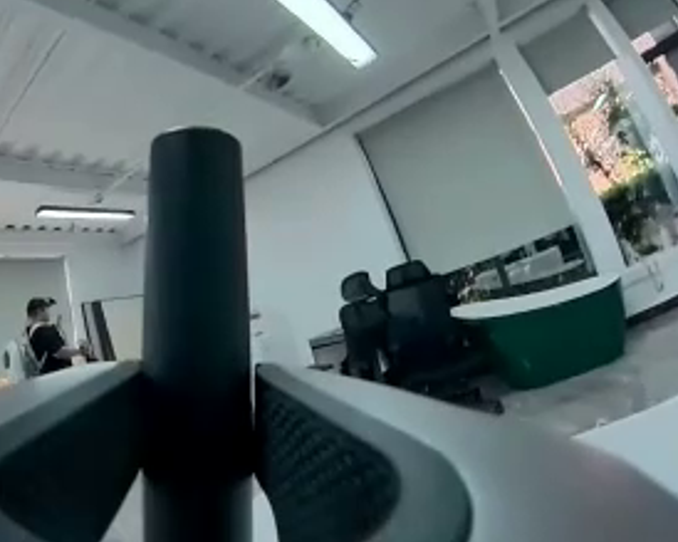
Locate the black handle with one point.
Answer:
[199, 377]

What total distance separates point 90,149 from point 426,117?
128.87 inches

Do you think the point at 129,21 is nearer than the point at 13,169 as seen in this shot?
Yes

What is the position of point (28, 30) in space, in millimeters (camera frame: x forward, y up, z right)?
(1241, 1279, -1610)

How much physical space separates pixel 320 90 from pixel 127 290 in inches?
148.44

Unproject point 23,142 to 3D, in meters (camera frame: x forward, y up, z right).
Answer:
(2.125, 0.966, -2.489)

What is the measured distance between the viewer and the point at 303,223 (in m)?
4.017

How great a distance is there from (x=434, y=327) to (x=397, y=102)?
2134 millimetres

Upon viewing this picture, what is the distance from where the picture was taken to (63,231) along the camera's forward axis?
3.960 metres

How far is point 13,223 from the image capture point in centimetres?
340.9

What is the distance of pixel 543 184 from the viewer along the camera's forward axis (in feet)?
10.942

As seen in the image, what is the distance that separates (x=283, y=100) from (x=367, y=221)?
1.461 m

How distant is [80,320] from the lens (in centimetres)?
412.0

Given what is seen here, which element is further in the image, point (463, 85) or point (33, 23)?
point (463, 85)

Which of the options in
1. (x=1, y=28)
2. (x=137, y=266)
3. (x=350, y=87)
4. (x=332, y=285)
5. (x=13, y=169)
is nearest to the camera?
(x=1, y=28)

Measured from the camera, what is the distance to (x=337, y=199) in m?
3.891

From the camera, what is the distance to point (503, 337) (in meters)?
2.822

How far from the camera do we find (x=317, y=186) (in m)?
3.937
